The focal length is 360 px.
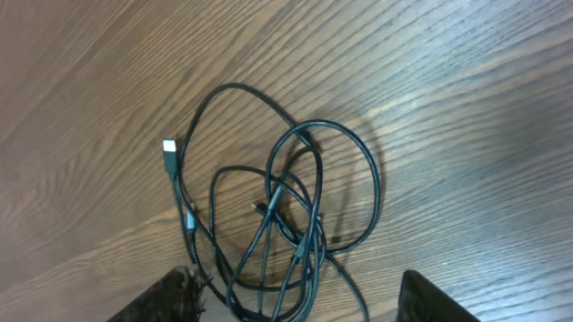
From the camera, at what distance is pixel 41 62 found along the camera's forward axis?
48.2 centimetres

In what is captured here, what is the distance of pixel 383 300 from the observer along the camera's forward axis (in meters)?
0.331

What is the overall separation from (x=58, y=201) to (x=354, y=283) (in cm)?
45.2

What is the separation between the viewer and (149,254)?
0.473 meters

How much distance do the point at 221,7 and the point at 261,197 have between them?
186 mm

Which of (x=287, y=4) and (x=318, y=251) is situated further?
(x=318, y=251)

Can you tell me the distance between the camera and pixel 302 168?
1.106ft

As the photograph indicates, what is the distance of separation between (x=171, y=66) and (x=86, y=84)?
0.476ft

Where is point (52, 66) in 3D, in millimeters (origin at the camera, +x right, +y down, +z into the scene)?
(-301, -123, 474)

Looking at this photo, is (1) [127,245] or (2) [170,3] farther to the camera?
(1) [127,245]

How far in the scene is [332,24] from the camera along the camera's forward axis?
291 mm

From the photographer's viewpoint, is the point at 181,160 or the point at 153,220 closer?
the point at 181,160

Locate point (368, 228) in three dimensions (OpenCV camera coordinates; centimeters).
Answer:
(7.2, 5.9, 31.2)

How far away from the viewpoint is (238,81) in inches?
13.67

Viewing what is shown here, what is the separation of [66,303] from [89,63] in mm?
407

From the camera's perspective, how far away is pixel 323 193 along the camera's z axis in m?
0.333

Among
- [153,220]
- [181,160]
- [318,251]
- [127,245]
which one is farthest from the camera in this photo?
[127,245]

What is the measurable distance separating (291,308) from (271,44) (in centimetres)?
26.6

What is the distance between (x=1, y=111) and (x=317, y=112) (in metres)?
0.516

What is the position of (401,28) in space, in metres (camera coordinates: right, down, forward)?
(0.087, -0.101, 0.267)

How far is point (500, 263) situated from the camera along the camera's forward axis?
0.275 meters

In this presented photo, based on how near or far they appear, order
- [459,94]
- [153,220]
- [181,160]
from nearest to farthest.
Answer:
[459,94]
[181,160]
[153,220]

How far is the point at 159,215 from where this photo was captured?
446mm
